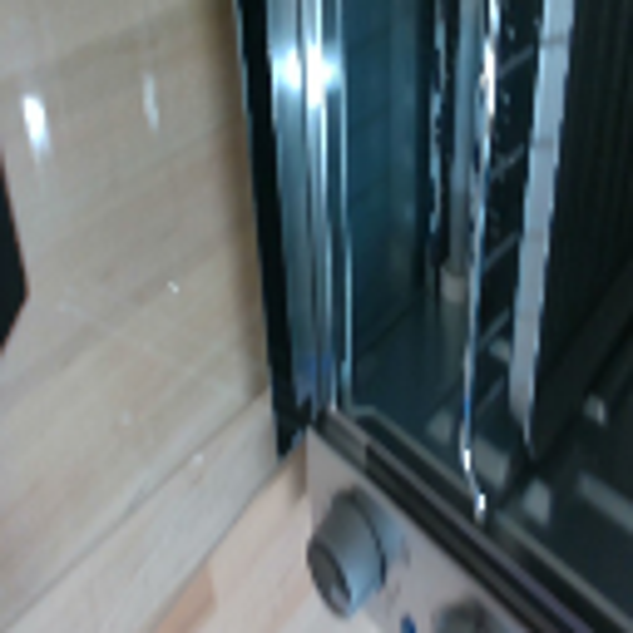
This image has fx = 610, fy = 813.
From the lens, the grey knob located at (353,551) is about 27.1 centimeters away.
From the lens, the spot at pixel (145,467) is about 25.2 centimeters away.
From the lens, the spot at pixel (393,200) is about 29.5 centimeters away.
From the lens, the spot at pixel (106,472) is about 23.8 centimeters away.
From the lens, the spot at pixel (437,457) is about 25.9 centimeters away.
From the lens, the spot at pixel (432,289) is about 32.8 centimeters away.
